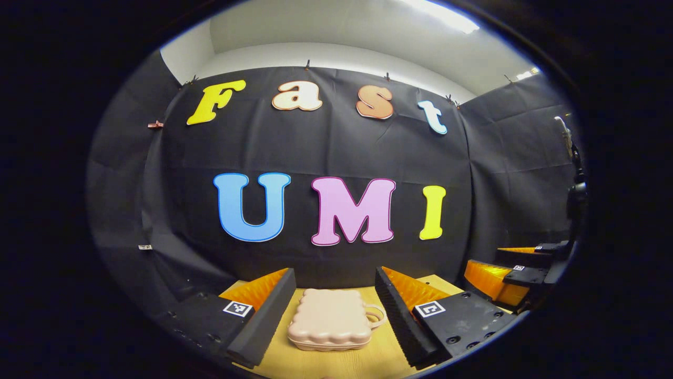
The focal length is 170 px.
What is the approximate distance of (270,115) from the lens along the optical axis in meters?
0.689

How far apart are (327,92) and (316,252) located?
0.883 metres

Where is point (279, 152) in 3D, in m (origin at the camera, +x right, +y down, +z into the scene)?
(-0.263, -0.200, 0.698)

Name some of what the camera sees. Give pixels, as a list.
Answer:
- small pink suitcase (328, 320)

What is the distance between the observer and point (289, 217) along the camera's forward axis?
0.703 meters

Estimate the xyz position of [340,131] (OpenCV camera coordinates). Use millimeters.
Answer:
(4, -320, 742)

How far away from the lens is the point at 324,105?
72.6 cm

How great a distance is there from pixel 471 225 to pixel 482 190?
28.2 cm

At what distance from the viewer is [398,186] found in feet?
2.541

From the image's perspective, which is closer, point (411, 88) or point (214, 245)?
point (214, 245)

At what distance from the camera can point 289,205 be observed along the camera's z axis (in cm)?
70.4

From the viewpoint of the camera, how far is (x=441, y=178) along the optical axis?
2.711ft

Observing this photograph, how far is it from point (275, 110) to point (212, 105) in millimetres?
443

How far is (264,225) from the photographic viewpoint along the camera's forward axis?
2.221ft

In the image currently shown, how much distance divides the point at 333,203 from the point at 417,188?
0.425 m

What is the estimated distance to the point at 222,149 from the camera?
2.147 ft

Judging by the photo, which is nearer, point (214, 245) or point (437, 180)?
point (214, 245)
